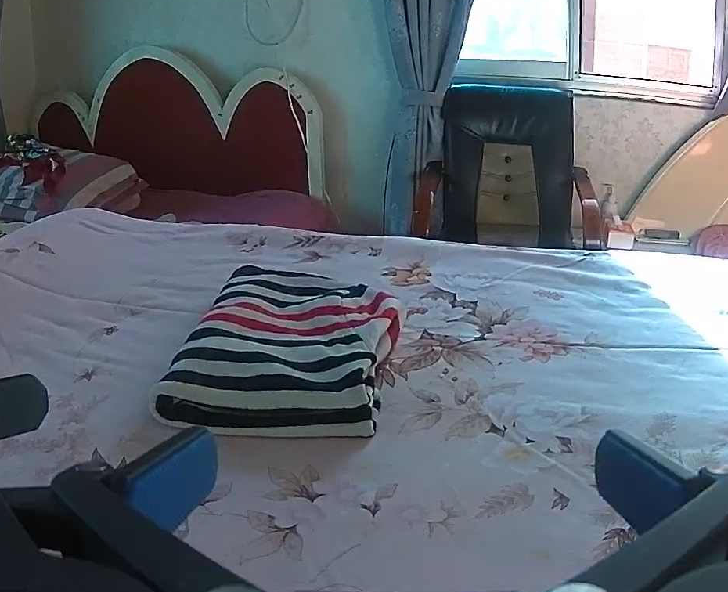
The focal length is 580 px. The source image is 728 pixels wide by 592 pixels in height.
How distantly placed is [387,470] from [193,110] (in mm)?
1974

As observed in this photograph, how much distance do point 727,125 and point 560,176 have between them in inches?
25.61

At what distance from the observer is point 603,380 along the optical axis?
0.531 meters

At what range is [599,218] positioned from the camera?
162.5 centimetres

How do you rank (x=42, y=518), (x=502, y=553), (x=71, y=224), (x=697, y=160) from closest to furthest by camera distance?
(x=42, y=518) → (x=502, y=553) → (x=71, y=224) → (x=697, y=160)

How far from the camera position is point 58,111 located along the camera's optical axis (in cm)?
221.5

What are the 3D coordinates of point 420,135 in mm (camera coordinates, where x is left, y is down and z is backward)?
(-185, -536, -1897)

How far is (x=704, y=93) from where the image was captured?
1.711 metres

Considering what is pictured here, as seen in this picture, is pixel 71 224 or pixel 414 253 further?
pixel 71 224

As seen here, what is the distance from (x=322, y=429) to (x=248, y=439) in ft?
0.212

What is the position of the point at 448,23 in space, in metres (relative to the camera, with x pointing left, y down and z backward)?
(-0.262, -0.881, -1.729)

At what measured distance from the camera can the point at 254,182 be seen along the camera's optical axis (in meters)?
2.142

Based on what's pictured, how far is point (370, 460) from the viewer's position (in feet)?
1.477

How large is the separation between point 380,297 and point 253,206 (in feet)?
4.659

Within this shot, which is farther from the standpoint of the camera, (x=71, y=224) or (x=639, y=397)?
(x=71, y=224)

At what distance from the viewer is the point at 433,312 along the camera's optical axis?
0.688m

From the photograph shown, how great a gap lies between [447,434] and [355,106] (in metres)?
1.749

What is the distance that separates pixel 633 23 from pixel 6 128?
255.0cm

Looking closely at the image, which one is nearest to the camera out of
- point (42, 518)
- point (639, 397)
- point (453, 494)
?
point (42, 518)

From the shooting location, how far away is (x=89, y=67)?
7.175 feet

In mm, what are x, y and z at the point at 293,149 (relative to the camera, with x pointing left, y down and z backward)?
(259, -529, -2071)

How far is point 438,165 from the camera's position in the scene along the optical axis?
1927 mm

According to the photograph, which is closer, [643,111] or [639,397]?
[639,397]
